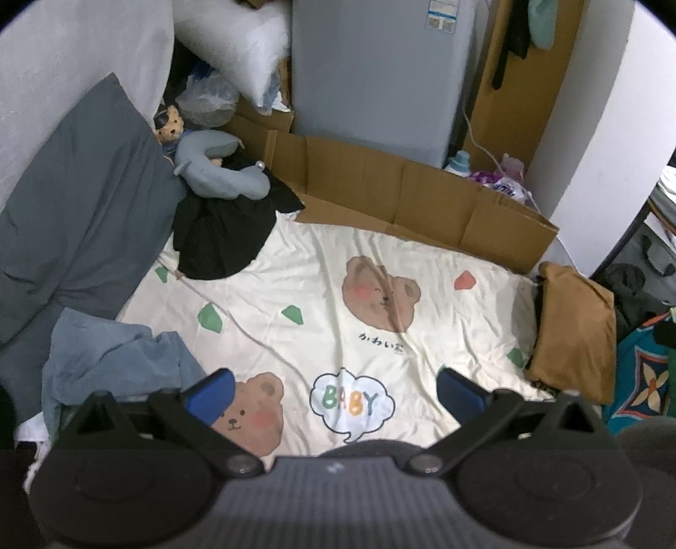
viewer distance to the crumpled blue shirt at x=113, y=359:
18.6 inches
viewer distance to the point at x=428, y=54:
21.4 inches
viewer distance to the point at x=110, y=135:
19.7 inches
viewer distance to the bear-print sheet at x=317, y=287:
29.7 inches
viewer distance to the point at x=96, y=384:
16.9 inches
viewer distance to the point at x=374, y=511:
1.8 inches
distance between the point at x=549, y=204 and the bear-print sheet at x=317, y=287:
26.2 inches
